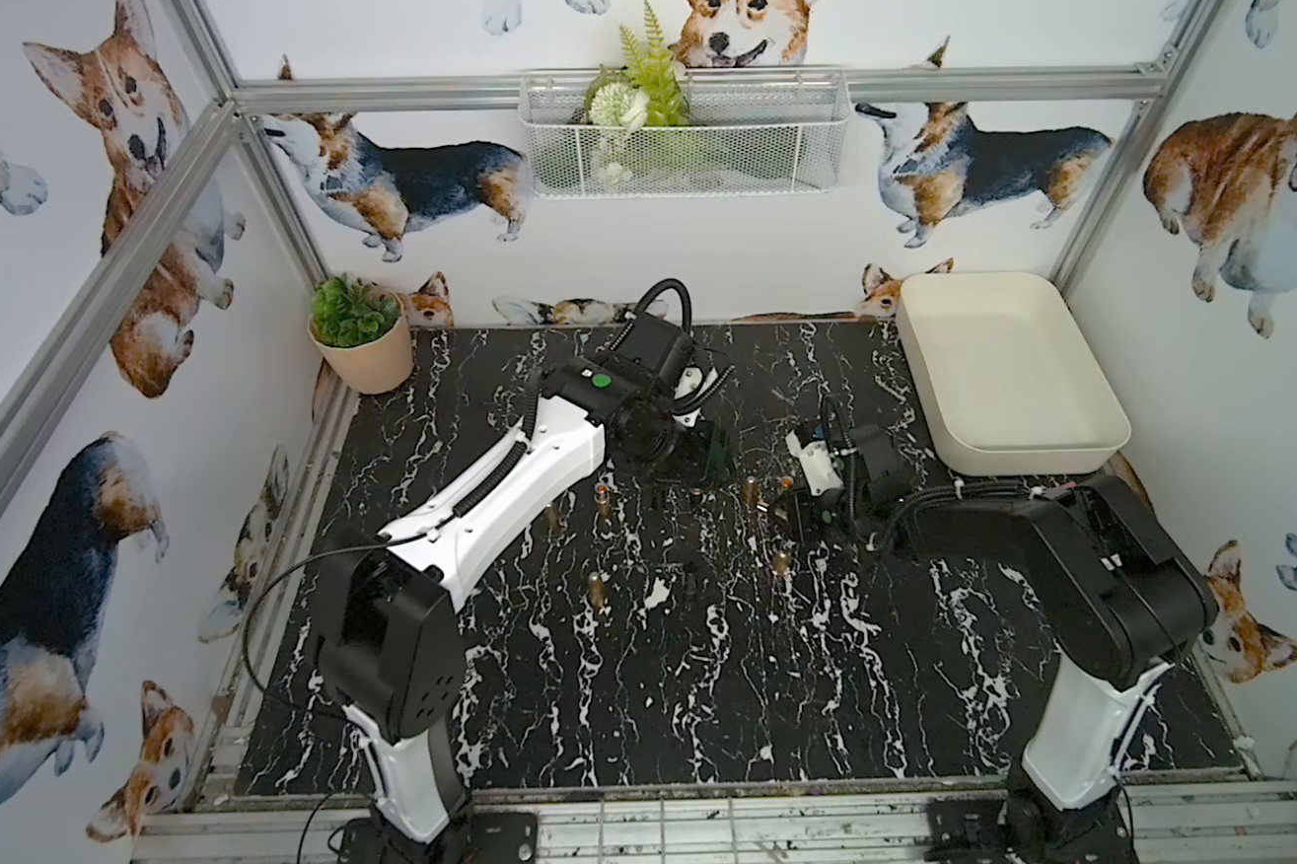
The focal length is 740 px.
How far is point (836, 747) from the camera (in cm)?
82.1
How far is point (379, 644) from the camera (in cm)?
48.8
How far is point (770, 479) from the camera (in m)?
1.046
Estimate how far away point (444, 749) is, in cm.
59.6
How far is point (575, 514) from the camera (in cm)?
101.3
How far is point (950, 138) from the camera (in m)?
1.029
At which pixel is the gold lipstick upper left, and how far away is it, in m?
(608, 516), 1.011 m
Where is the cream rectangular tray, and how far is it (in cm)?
(992, 353), 110.6 cm
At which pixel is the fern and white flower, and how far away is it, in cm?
(636, 103), 82.7 cm
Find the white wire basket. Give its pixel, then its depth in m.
(611, 130), 0.859 m
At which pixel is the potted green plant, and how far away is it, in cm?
(362, 327), 105.1 cm
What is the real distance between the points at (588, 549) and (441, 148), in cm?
58.8
